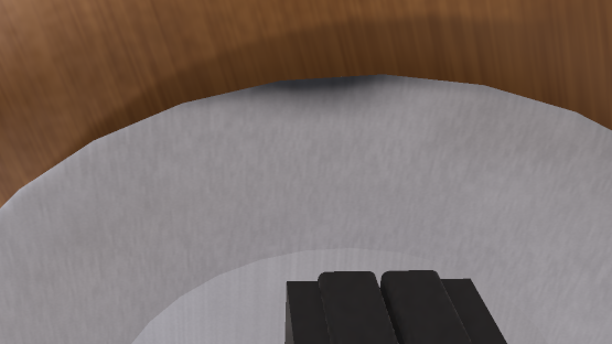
point (90, 67) lateral position vs fingertips (inches; count right as positive) = -2.3
axial distance tip to point (71, 201) (inches) = 1.8
sideways offset of point (71, 201) from fingertips (inches; count right as positive) = -2.5
point (90, 67) vertical alignment error from the gripper axis, hand camera (inches; positive means up) = 1.0
